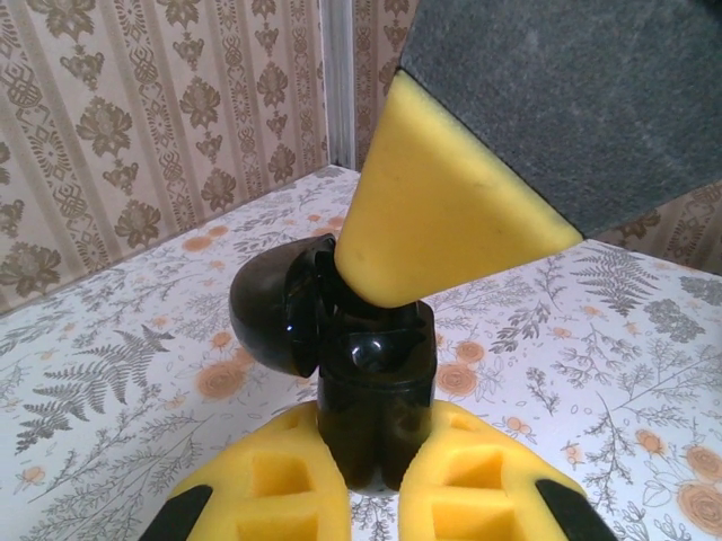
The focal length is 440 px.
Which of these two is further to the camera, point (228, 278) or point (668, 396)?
point (228, 278)

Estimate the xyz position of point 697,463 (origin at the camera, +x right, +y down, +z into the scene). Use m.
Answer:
(0.260, 0.150, 0.340)

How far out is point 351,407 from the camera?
6.8 centimetres

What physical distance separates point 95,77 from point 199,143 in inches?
6.39

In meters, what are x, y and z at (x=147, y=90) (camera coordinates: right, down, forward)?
(-0.286, -0.238, 0.573)

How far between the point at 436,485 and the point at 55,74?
2.001ft

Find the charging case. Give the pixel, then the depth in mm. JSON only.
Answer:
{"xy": [372, 383], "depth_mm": 67}

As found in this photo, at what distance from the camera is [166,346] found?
1.477ft

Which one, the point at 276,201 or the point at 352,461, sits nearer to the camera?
the point at 352,461

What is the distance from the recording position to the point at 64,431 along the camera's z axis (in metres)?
0.368

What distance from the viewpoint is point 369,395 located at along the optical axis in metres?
0.067

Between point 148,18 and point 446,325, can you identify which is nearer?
point 446,325

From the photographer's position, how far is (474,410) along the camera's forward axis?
38.2 cm

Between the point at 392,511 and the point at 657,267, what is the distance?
1.533 feet

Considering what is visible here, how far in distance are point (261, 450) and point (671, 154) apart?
0.071 m

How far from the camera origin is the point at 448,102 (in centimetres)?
5.6

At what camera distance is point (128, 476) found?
1.097ft

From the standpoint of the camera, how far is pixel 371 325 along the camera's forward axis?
0.275ft
